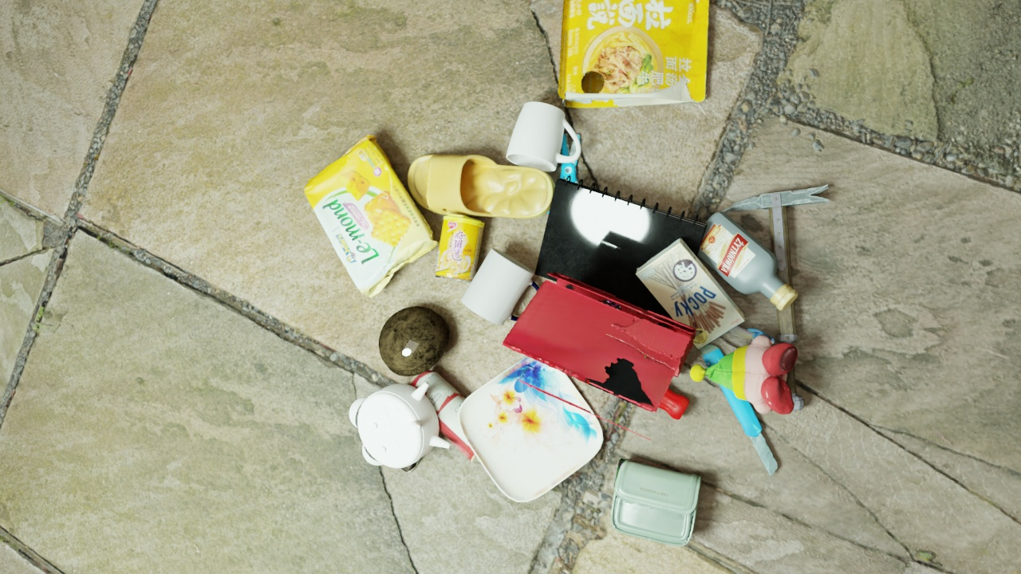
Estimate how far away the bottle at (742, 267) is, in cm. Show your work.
Edge pixels: (705, 231), (793, 302)
Physical size ≈ 16.1 cm
Apparent size = √((793 - 705)² + (302 - 231)²) = 113 px
Focal length ≈ 730 px
Depth = focal length × physical size / apparent size = 730 × 16.1 / 113 = 104.0 cm
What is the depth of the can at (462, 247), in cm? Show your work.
Edge pixels: (464, 215), (454, 278)
Physical size ≈ 10.4 cm
Apparent size = √((464 - 454)² + (278 - 215)²) = 64 px
Depth = focal length × physical size / apparent size = 730 × 10.4 / 64 = 118.6 cm
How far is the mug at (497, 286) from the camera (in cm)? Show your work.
Edge pixels: (513, 259), (480, 316)
Physical size ≈ 10.6 cm
Apparent size = √((513 - 480)² + (316 - 259)²) = 66 px
Depth = focal length × physical size / apparent size = 730 × 10.6 / 66 = 117.2 cm
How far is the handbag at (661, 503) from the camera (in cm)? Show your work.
Edge pixels: (613, 493), (696, 511)
Physical size ≈ 12.5 cm
Apparent size = √((696 - 613)² + (511 - 493)²) = 85 px
Depth = focal length × physical size / apparent size = 730 × 12.5 / 85 = 107.4 cm
